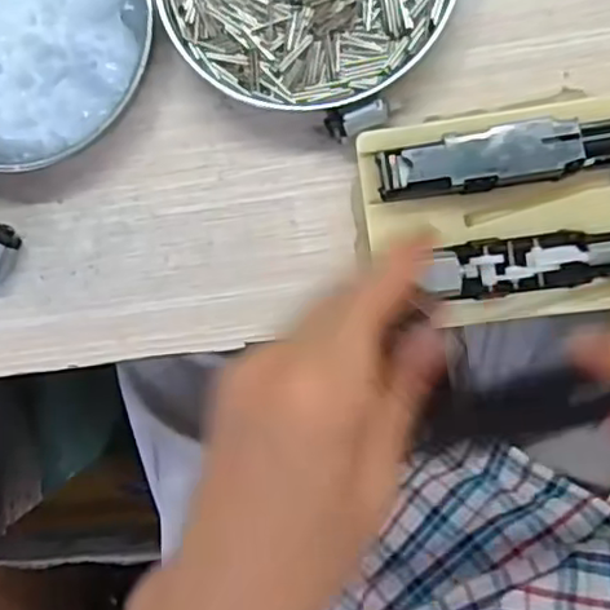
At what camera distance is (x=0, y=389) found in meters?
0.909

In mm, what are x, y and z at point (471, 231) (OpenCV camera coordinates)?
(70, -33, 344)

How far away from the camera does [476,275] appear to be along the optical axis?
1.125 feet

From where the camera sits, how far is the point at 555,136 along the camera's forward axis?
326 millimetres

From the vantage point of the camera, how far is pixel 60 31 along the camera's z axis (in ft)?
1.134

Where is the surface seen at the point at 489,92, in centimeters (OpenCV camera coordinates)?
(8.4, -9.9, 36.2)

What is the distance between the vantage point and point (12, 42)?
0.338m

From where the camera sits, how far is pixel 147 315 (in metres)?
0.374

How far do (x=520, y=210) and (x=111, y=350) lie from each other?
0.199 meters

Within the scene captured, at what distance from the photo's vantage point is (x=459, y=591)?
42.3 centimetres

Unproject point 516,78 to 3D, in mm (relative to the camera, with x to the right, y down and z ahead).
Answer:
(96, -105, 361)

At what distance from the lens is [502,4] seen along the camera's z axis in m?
0.356

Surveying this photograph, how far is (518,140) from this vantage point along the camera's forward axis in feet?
1.068
